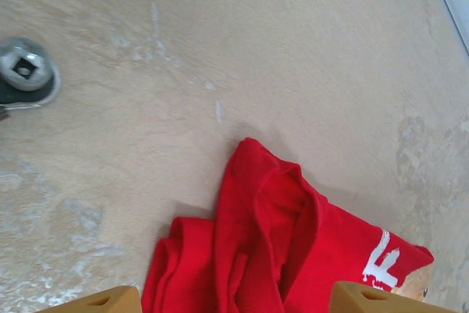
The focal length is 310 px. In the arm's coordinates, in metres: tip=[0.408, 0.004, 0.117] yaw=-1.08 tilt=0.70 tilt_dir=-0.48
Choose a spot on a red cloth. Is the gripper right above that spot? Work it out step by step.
Red cloth: pixel (236, 300)
Where the gripper would land: (135, 232)
Gap right in the image ≈ 0.052 m
Gap up in the image ≈ -0.044 m
Image right, in the arm's axes = (cos(yaw), sin(yaw)) = (cos(-1.08), sin(-1.08)) = (0.471, -0.882)
Image up, in the arm's axes = (-sin(yaw), cos(yaw)) = (0.882, 0.471)
Move = gap right × image right + gap up × image up = 0.052 × (0.471, -0.882) + (-0.044) × (0.882, 0.471) = (-0.014, -0.067) m
Target = tip + move = (0.408, 0.004) + (-0.014, -0.067) = (0.394, -0.063) m
Length of the move = √((-0.014)² + (-0.067)²) = 0.068 m
Lined up (within 0.02 m)? 0.068 ≥ 0.02, so no
